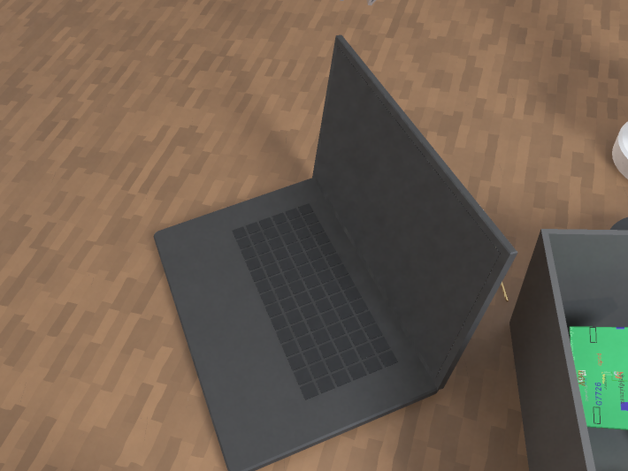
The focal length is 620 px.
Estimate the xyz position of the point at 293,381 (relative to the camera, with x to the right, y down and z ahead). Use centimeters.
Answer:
(-2.3, 16.1, 67.8)

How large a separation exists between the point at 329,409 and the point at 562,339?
25.6cm

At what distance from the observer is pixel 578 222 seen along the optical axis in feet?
2.644

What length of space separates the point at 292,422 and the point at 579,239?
1.116 ft

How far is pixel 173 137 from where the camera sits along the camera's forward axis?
97.0 cm

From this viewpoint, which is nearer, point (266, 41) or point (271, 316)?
point (271, 316)

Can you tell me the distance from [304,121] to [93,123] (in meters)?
0.348

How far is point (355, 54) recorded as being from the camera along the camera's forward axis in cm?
69.6

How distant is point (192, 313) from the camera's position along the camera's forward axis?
0.744 m

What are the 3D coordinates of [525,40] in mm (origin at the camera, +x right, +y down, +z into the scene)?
(360, -332, 1063)

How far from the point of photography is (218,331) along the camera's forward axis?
2.377 feet

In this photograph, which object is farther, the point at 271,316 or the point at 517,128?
the point at 517,128

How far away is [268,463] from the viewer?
2.060 feet

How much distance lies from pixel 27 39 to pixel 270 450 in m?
0.956

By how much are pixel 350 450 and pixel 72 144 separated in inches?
25.75

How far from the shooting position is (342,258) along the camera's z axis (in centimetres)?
78.0

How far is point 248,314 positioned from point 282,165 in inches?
10.44

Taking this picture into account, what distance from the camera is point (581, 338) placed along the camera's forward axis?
0.619 metres

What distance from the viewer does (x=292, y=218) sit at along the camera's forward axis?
32.57 inches

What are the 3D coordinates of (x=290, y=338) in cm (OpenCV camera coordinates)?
(-2.7, 11.9, 71.1)

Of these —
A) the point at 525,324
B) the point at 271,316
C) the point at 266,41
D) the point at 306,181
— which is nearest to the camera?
the point at 525,324

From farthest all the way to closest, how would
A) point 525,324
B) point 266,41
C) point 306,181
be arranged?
point 266,41, point 306,181, point 525,324
